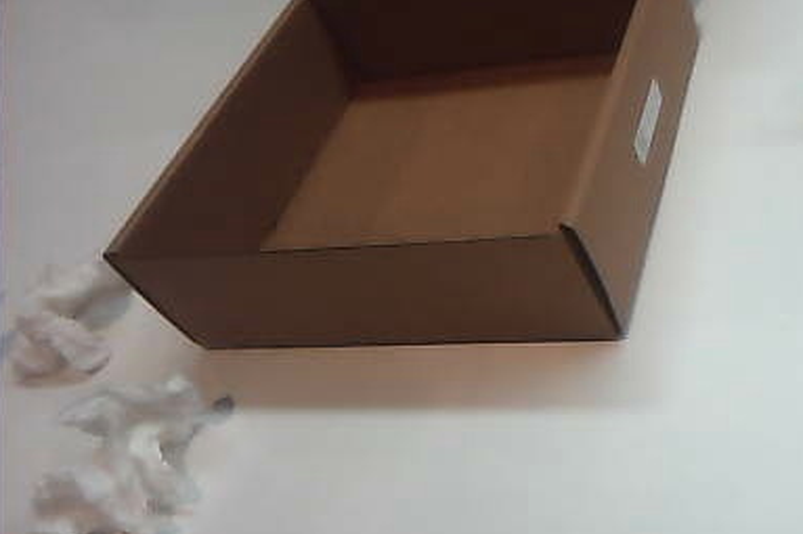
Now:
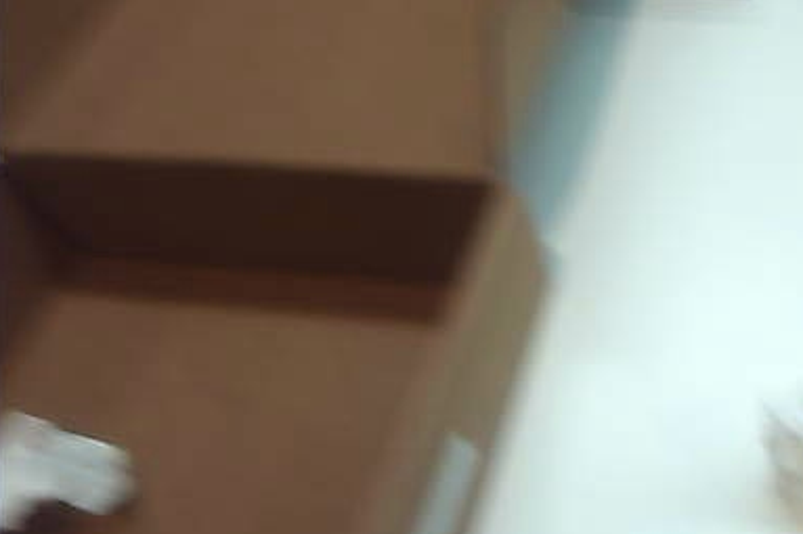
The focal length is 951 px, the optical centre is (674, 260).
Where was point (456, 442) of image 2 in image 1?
[653, 83]
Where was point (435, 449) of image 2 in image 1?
[639, 69]
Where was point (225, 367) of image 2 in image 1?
[472, 120]
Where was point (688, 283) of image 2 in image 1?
[796, 21]
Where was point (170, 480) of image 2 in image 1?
[447, 178]
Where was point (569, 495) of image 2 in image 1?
[726, 139]
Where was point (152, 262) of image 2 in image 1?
[408, 79]
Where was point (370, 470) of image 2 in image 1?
[585, 149]
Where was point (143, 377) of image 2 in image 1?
[416, 134]
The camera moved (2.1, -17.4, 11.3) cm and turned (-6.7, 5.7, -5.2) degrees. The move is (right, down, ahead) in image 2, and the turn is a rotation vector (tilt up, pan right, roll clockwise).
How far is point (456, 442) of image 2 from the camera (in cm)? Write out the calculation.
Same point in image 1: (653, 83)
Lens distortion: small
With the camera's turn undone = (653, 83) rotated by (6.7, -5.7, 5.2) degrees = (578, -42)
Shift in y = -42 − 442 = -484 px
Pixels from centre = -42 − 260 = -302 px
Depth = (focal length × move down − pixels from centre × move ahead) ÷ shift = (951 × (-17.4) − (-302) × 11.3) ÷ (-484) = (-16547.4 − (-3412.6)) ÷ (-484) = -13134.8 ÷ (-484) = 27.1 cm
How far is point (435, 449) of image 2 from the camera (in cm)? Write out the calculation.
Same point in image 1: (639, 69)
Lens distortion: small
With the camera's turn undone = (639, 69) rotated by (6.7, -5.7, 5.2) degrees = (564, -59)
Shift in y = -59 − 449 = -508 px
Pixels from centre = -59 − 260 = -319 px
Depth = (focal length × move down − pixels from centre × move ahead) ÷ shift = (951 × (-17.4) − (-319) × 11.3) ÷ (-508) = (-16547.4 − (-3604.7)) ÷ (-508) = -12942.7 ÷ (-508) = 25.5 cm
